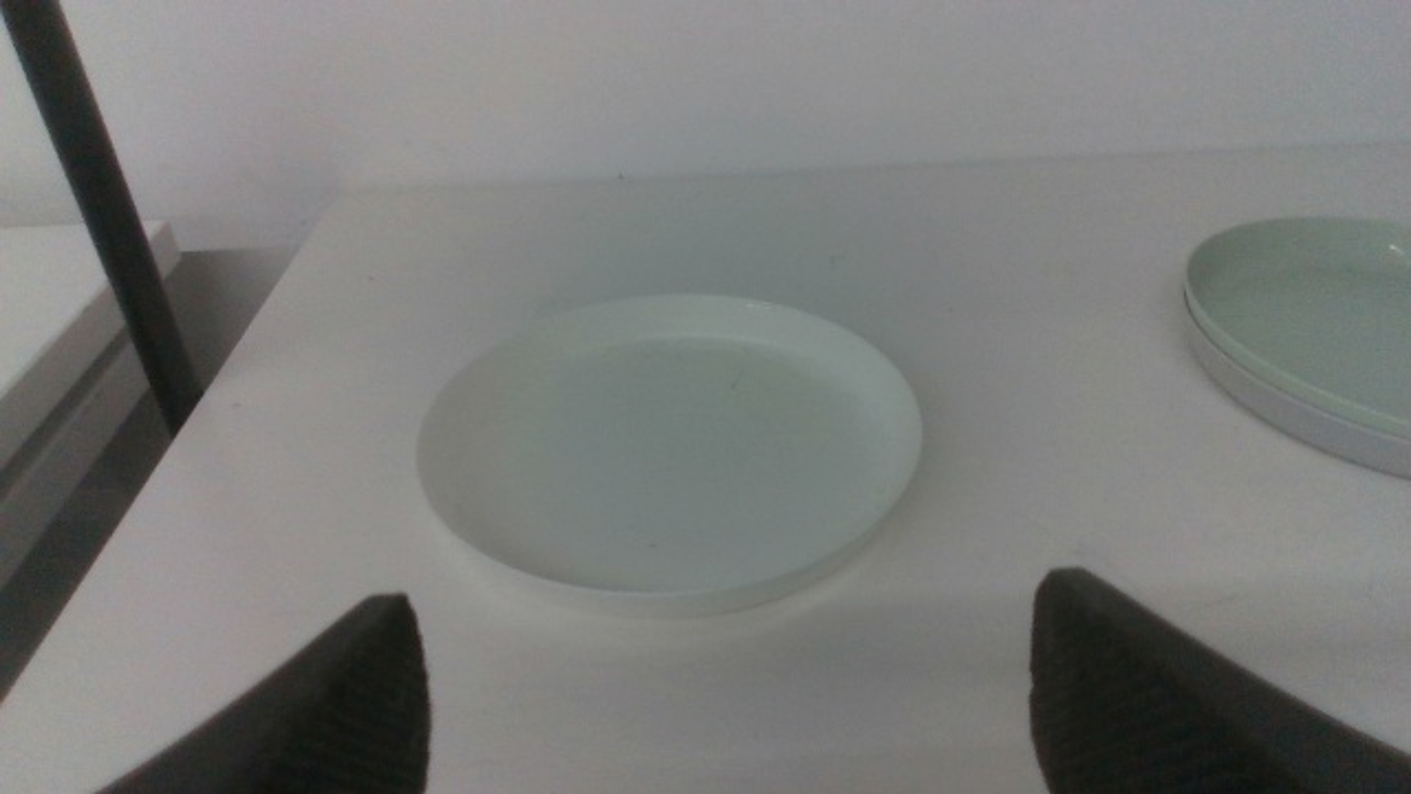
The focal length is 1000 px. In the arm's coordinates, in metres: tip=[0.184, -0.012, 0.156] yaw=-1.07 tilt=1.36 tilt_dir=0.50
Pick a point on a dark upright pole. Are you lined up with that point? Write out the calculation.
Dark upright pole: at (100, 210)
Going straight down, the gripper lands: below the picture
Offset right in the picture ~ -0.230 m
Offset up in the picture ~ 0.274 m
Picture right, in the arm's axes = (cos(yaw), sin(yaw)) = (cos(-1.07), sin(-1.07)) = (0.480, -0.877)
Picture up, in the arm's axes = (-sin(yaw), cos(yaw)) = (0.877, 0.480)
Move = offset right * picture right + offset up * picture up = -0.230 * (0.480, -0.877) + 0.274 * (0.877, 0.480) = (0.130, 0.333) m
Goal = tip + move = (0.184, -0.012) + (0.130, 0.333) = (0.314, 0.321) m
Distance to move = sqrt(0.130**2 + 0.333**2) = 0.357 m
Lined up (within 0.02 m)? 0.357 >= 0.02, so no
